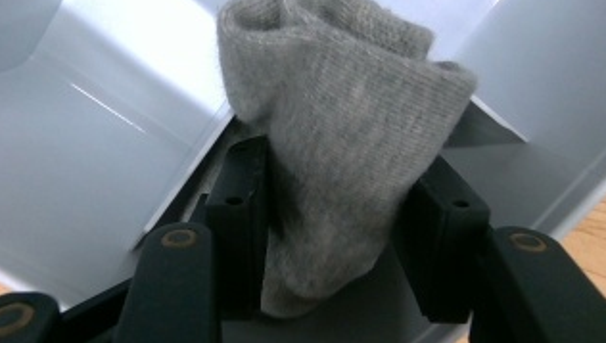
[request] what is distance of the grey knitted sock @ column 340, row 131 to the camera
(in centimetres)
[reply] It's roughly 7.7 centimetres from the lens.
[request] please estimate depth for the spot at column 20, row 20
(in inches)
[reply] Close to 4.5 inches.
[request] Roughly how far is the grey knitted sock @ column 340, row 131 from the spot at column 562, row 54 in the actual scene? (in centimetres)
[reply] Best guess: 6.9 centimetres.
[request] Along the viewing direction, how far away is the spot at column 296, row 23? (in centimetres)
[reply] It's 7.8 centimetres away.
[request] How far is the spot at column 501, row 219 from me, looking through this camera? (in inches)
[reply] That's 3.7 inches.
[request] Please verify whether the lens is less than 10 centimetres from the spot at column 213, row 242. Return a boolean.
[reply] True
